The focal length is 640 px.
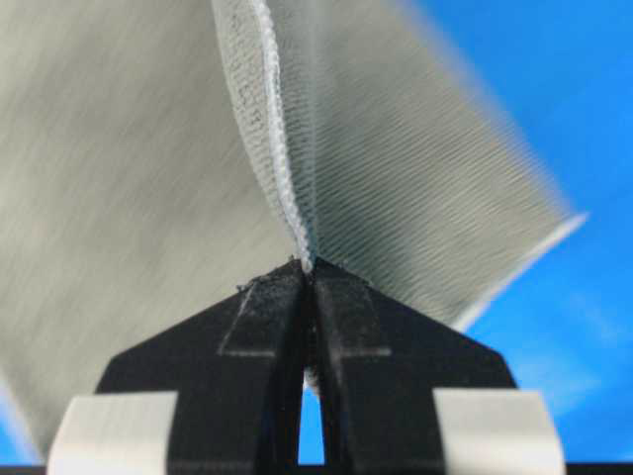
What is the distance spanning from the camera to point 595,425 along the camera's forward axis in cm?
28.7

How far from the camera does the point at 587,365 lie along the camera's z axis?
287 mm

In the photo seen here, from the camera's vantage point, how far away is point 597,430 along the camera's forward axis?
288 millimetres

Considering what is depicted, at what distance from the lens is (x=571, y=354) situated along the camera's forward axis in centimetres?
28.7

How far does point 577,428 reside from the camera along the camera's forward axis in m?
0.288
